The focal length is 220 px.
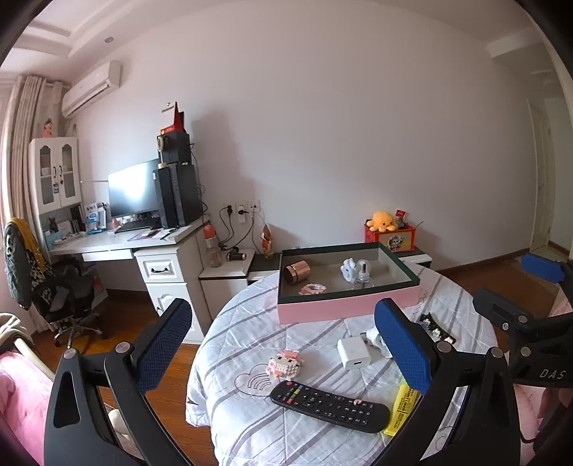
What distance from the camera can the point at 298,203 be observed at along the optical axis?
4.804ft

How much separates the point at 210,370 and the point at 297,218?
1274mm

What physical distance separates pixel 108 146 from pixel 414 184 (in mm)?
2530

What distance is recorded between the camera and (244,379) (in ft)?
0.850

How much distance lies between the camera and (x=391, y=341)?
8.3cm

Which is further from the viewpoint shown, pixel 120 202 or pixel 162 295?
pixel 120 202

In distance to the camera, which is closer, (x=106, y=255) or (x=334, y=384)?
(x=334, y=384)

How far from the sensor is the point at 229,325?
0.380 meters

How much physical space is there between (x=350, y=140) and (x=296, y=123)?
0.380m

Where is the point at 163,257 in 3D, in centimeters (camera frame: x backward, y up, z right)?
(-102.0, -11.4, -60.5)

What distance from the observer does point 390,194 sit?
1.422 m

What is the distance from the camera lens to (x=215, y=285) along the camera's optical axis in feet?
4.054

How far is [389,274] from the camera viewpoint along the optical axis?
0.492 m

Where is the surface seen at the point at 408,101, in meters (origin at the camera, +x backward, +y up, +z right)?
(-1.226, 1.008, 0.964)

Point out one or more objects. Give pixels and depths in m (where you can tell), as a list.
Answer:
- pink box (349, 307): 0.368 m
- pink block toy (285, 364): 0.259 m
- office chair (61, 294)
- copper cylinder (296, 273): 0.494 m
- white desk (143, 247): 1.027 m
- pink scrunchie (312, 289)

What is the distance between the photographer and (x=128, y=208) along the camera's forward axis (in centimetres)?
134.3

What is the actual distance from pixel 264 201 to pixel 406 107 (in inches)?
50.89

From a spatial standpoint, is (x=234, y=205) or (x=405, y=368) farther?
(x=234, y=205)
